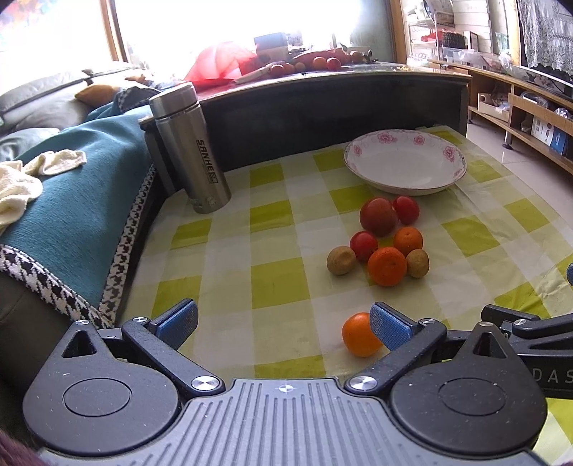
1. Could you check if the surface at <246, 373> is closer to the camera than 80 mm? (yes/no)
no
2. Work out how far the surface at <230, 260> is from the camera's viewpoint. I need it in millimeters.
The surface at <230, 260> sits about 305 mm away.
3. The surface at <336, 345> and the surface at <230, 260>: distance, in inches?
I get 6.2 in.
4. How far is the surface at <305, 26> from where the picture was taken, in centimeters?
Somewhere near 208.9 cm.
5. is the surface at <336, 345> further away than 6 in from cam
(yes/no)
yes
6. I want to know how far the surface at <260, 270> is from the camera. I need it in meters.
I'd say 0.285 m.
